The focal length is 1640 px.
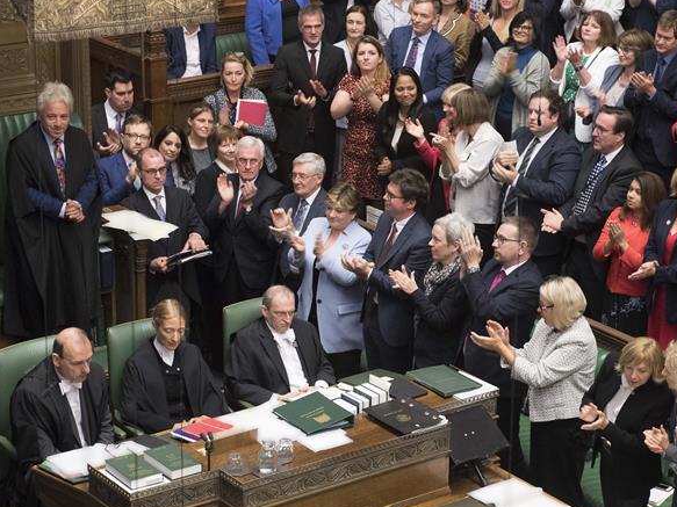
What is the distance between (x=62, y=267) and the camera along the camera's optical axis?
7.88m

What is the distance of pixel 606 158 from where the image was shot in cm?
786

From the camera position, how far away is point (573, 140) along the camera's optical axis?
8112 mm

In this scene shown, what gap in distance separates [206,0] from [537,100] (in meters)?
1.98

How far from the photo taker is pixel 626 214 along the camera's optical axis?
7.63 meters

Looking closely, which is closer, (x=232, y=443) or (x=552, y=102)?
(x=232, y=443)

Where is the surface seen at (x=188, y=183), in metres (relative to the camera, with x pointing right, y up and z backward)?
(-0.77, 0.36, -8.40)

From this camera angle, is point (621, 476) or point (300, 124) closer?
point (621, 476)

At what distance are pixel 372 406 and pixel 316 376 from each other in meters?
0.87

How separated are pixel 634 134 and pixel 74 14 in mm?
3347

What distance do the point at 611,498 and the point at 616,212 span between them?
1.67 m

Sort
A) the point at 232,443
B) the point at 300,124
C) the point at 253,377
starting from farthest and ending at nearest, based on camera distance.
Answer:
the point at 300,124
the point at 253,377
the point at 232,443

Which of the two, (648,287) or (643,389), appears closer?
(643,389)

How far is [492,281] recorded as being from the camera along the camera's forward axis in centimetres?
707

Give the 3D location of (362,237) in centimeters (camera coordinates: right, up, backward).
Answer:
(11, 8, -764)

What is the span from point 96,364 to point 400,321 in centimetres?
145

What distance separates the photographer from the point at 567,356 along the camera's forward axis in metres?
6.54

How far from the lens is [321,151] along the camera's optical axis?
9249mm

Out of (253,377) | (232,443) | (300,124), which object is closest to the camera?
(232,443)

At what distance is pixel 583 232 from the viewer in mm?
7866

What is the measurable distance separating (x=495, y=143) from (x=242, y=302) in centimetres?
159

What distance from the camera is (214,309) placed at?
27.1 ft

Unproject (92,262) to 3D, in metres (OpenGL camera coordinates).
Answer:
(-1.18, -0.04, -7.88)
